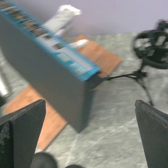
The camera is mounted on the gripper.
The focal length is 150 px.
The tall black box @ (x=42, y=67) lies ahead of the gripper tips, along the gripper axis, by 18.0cm.
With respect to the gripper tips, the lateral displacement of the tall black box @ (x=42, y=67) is 12.1cm left.
